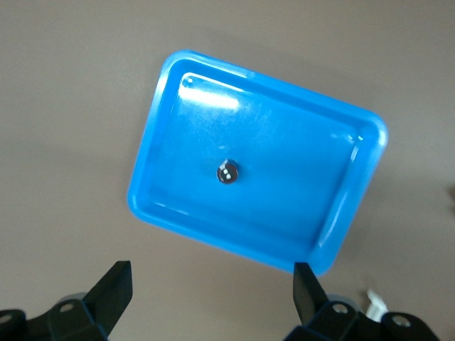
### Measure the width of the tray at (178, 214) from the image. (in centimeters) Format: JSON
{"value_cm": 33.3}

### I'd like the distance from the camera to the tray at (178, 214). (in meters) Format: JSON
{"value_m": 0.448}

